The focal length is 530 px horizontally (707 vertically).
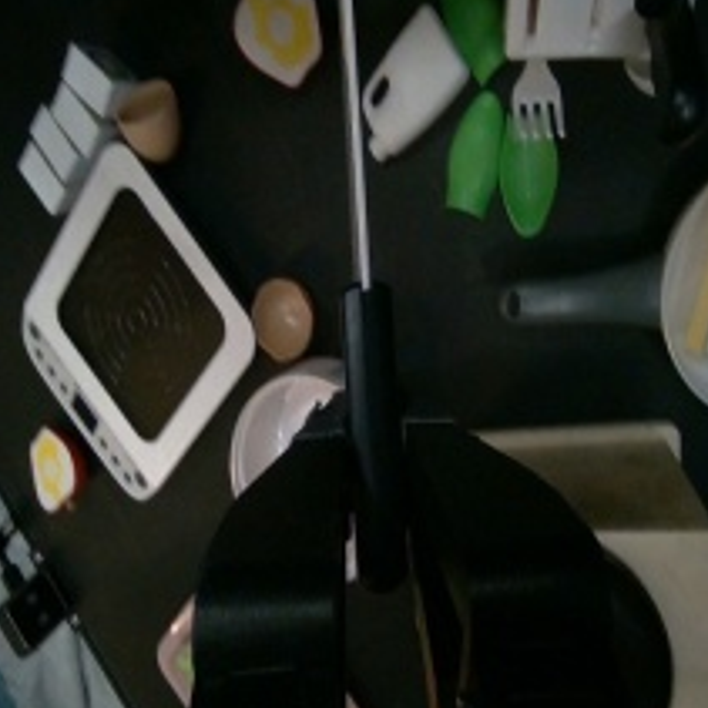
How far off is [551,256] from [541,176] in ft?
0.13

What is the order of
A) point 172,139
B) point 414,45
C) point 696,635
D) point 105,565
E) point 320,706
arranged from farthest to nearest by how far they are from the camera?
point 105,565 > point 172,139 > point 414,45 > point 696,635 > point 320,706

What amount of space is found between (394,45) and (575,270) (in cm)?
15.2

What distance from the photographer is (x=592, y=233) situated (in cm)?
32.2

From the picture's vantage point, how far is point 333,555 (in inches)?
2.99

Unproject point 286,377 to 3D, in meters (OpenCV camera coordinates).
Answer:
(-0.043, 0.011, 0.339)

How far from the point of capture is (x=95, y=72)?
35.1 centimetres

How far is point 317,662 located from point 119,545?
46.3 centimetres

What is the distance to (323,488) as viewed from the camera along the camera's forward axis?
0.09 metres

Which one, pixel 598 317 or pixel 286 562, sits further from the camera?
pixel 598 317

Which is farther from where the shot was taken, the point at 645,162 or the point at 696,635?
the point at 645,162

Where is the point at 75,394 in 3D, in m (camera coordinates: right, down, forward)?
(-0.224, 0.024, 0.420)

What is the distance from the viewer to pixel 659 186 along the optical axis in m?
0.31

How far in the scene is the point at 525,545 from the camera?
0.248 ft

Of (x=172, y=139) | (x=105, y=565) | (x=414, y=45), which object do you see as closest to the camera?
(x=414, y=45)

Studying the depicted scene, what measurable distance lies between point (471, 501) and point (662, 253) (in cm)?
27.5

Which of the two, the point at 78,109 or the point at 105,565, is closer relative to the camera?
the point at 78,109

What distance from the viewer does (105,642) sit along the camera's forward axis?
1.649 ft

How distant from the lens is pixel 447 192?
1.107 feet

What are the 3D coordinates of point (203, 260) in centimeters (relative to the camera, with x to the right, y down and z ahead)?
(-10.4, -4.9, 36.3)

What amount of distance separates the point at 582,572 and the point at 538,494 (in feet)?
0.05

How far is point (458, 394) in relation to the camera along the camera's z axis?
363 millimetres

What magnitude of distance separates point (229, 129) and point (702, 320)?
1.030 feet
